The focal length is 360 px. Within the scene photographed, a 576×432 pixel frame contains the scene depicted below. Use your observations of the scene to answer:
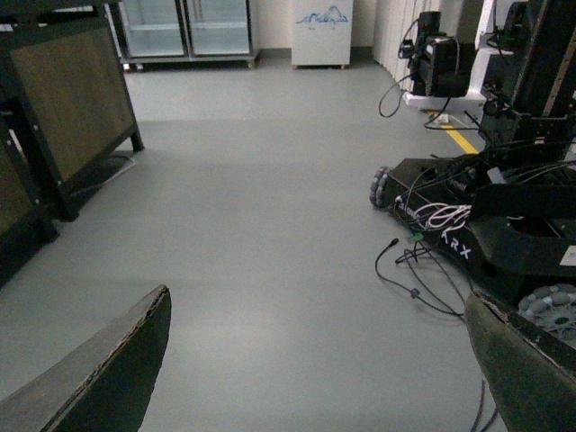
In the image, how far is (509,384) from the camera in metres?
0.08

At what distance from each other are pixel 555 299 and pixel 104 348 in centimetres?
87.2

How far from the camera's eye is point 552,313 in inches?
28.53

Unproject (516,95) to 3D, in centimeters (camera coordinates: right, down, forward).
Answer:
(51.9, -28.4, 80.9)

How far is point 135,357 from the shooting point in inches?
3.12

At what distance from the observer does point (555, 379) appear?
0.07m

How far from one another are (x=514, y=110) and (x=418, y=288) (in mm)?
480

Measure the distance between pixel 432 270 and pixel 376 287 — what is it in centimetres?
17.5

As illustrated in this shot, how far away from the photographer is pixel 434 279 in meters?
0.94

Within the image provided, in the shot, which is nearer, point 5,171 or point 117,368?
point 117,368

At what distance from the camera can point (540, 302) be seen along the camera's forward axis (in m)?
0.73

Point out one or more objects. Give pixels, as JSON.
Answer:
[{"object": "dark table", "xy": [73, 90]}, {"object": "white cabinet", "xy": [321, 31]}]

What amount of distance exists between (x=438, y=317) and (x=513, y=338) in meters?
0.84

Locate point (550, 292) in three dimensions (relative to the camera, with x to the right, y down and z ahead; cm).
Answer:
(53.7, 14.7, 72.7)

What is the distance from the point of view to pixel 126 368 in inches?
2.99

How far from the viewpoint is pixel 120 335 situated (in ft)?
0.25

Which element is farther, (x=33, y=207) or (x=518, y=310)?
(x=33, y=207)

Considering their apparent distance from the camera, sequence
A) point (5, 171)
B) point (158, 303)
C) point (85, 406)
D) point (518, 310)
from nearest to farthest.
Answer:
1. point (85, 406)
2. point (158, 303)
3. point (518, 310)
4. point (5, 171)
